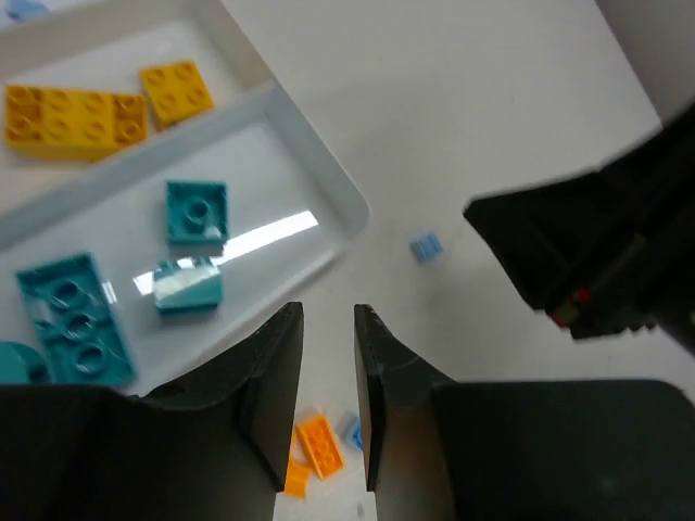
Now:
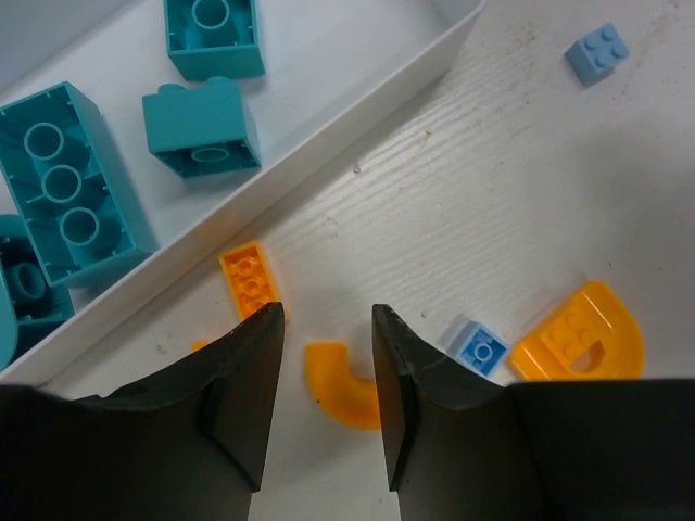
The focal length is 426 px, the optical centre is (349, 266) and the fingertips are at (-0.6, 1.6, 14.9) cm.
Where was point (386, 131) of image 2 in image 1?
[302, 289]
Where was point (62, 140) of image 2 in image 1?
[82, 294]
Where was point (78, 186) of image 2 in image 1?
[91, 328]
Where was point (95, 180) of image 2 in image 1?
[103, 324]
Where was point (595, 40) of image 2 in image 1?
[425, 240]
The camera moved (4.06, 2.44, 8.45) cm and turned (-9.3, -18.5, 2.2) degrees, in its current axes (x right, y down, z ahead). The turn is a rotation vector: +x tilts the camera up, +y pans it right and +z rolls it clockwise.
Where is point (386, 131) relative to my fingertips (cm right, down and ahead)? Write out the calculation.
In image 1: (302, 289)
Lens distortion: small
With the camera's turn undone = (302, 289) rotated by (9.3, 18.5, -2.2) degrees = (441, 218)
Disparity in y = 218 - 131 = 87 px
Pixels from centre = 218 - 266 = -48 px
Depth = (focal length * move down - pixels from centre * move ahead) / disparity = (426 * 2.44 - (-48) * 8.45) / 87 = (1039.44 - (-405.6)) / 87 = 1445.04 / 87 = 16.6 cm
Right of the camera = (x - centre x) * depth / focal length = (386 - 349) * 16.6 / 426 = 1.4 cm
Down from the camera = (y - centre y) * depth / focal length = (131 - 266) * 16.6 / 426 = -5.3 cm
Offset = (right, down, depth) - fingertips = (1.4, -5.3, 16.6) - (-0.6, 1.6, 14.9) = (2.0, -6.9, 1.7) cm
Between the fingers? no
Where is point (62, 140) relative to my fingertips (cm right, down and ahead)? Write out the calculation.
In image 1: (82, 294)
Lens distortion: small
With the camera's turn undone = (82, 294) rotated by (9.3, 18.5, -2.2) degrees = (246, 231)
Disparity in x = 246 - 62 = 184 px
Pixels from centre = 246 - 349 = -103 px
Depth = (focal length * move right - pixels from centre * move ahead) / disparity = (426 * 4.06 - (-103) * 8.45) / 184 = (1729.56 - (-870.35)) / 184 = 2599.91 / 184 = 14.1 cm
Right of the camera = (x - centre x) * depth / focal length = (62 - 349) * 14.1 / 426 = -9.5 cm
Down from the camera = (y - centre y) * depth / focal length = (140 - 266) * 14.1 / 426 = -4.2 cm
Offset = (right, down, depth) - fingertips = (-9.5, -4.2, 14.1) - (-0.6, 1.6, 14.9) = (-8.9, -5.8, -0.8) cm
Between the fingers? no
